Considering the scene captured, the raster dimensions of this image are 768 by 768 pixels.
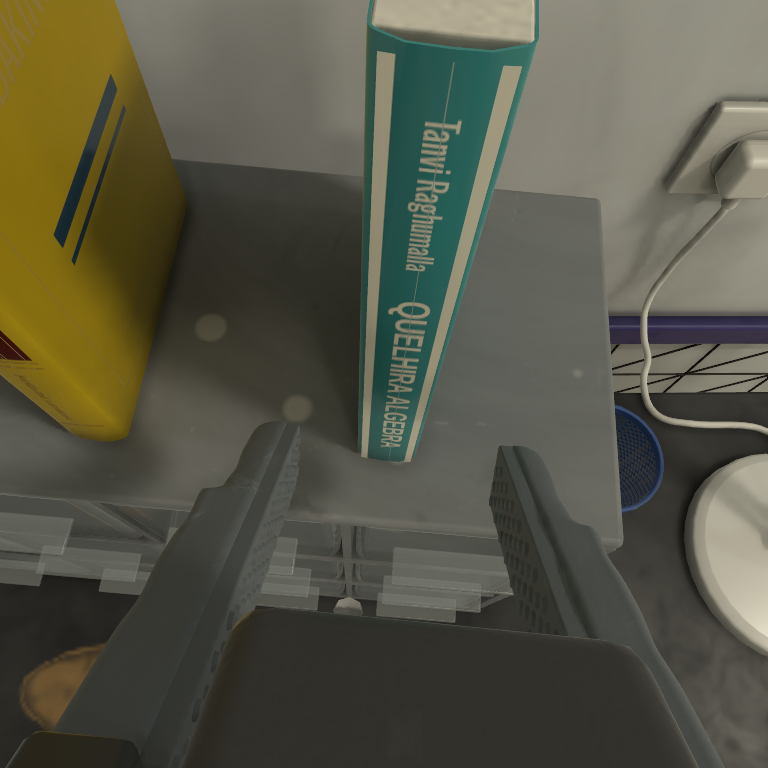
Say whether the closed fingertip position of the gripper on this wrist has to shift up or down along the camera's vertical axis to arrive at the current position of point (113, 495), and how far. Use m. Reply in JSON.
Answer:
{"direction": "down", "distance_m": 0.020}

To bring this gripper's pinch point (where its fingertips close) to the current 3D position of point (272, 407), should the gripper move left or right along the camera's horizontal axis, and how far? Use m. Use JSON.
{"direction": "left", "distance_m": 0.046}

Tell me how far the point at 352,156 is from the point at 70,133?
303 millimetres

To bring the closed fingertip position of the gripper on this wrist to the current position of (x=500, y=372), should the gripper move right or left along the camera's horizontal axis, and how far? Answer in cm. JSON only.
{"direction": "right", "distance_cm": 4.4}

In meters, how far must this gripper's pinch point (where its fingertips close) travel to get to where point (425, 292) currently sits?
0.053

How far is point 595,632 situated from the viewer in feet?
0.321

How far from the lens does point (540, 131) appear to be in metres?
0.444

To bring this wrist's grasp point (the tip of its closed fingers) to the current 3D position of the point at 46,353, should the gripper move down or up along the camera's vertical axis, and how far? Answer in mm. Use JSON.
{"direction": "up", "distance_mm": 29}

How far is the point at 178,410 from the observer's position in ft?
0.813

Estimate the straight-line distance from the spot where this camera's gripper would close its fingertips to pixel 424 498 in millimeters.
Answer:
75

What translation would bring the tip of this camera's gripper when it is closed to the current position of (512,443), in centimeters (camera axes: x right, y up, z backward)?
(4.6, -0.2, -8.1)

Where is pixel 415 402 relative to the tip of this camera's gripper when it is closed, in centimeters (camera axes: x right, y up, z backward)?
(0.6, 1.5, -2.1)

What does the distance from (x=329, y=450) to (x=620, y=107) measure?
1.075 feet

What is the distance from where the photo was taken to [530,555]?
12.3 cm

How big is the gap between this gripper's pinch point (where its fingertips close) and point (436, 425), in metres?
0.085

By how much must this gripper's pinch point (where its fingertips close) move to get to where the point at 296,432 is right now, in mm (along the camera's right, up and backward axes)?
(-25, 9, 8)

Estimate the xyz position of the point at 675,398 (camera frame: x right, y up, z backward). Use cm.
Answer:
(26.7, -1.3, -59.0)

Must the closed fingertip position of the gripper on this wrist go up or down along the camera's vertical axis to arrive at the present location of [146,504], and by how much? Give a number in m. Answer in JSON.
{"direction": "down", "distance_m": 0.023}

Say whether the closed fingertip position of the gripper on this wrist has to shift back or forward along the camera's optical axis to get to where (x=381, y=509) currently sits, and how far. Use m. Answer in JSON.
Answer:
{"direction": "forward", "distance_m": 0.069}

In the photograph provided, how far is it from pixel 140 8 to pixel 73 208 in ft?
0.767
